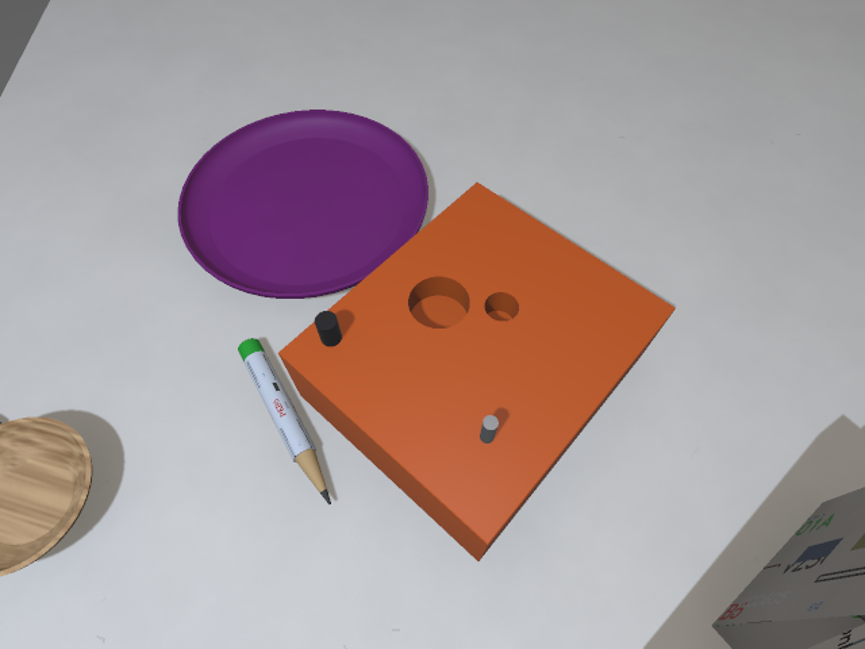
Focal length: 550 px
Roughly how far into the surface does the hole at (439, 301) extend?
around 20 mm
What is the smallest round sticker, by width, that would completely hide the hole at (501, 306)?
around 19 mm
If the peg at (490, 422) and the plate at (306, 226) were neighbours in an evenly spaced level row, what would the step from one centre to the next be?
around 236 mm
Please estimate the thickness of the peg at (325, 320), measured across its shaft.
around 12 mm
